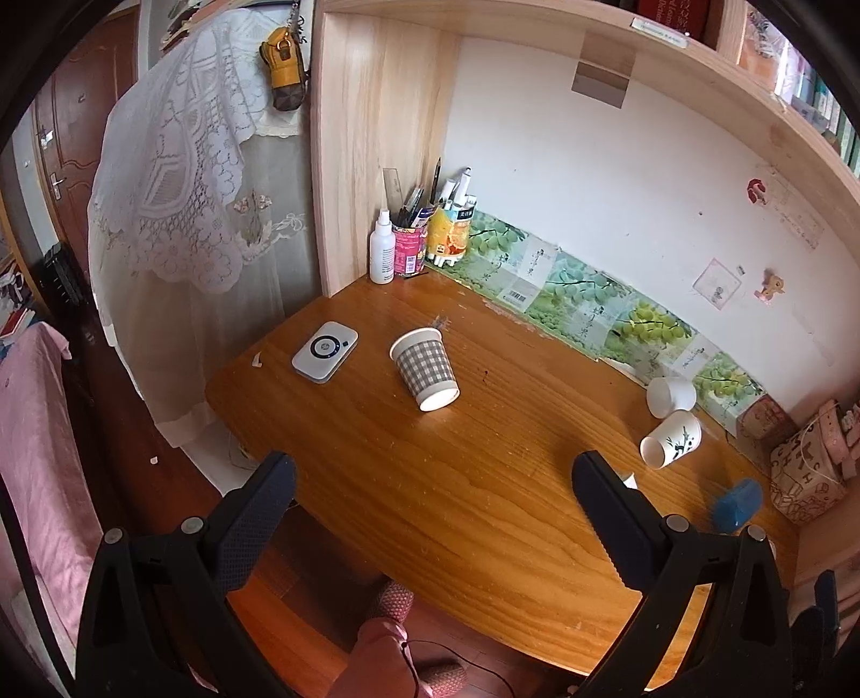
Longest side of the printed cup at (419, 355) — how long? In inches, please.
3.9 inches
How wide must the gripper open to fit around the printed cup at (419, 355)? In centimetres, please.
5.9 centimetres
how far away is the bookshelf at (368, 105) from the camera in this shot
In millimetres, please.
344 millimetres
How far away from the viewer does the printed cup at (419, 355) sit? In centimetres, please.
39.6 centimetres
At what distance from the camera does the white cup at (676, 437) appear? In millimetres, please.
362 millimetres
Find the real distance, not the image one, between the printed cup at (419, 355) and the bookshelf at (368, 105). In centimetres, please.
34.9 centimetres
